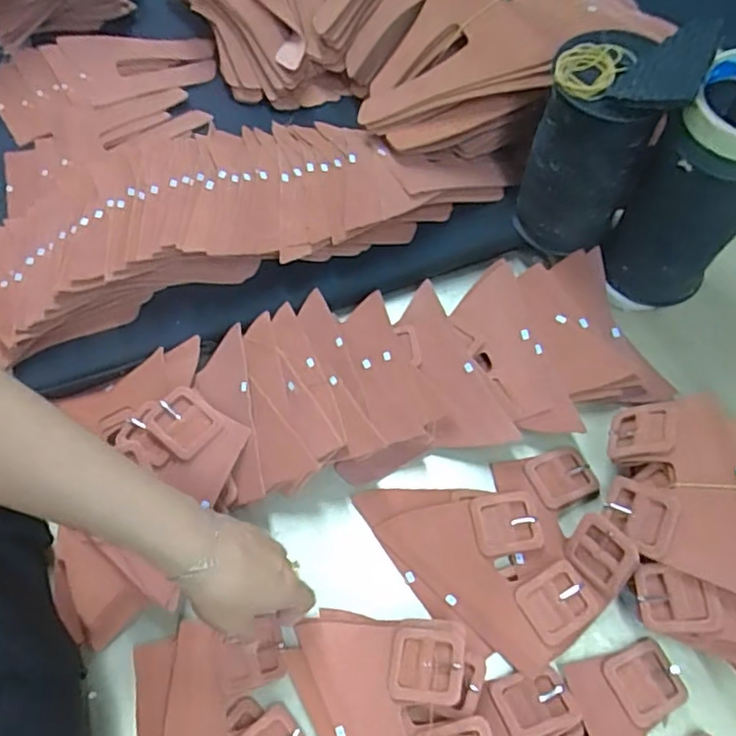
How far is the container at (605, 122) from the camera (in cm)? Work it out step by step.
Endpoints: (698, 20), (544, 254)
Actual size ≈ 24.1 cm
Size in the image = √((698 − 544)² + (254 − 20)²) = 280 px
Focal length ≈ 620 px
Depth = focal length × actual size / size in the image = 620 × 24.1 / 280 = 53.4 cm
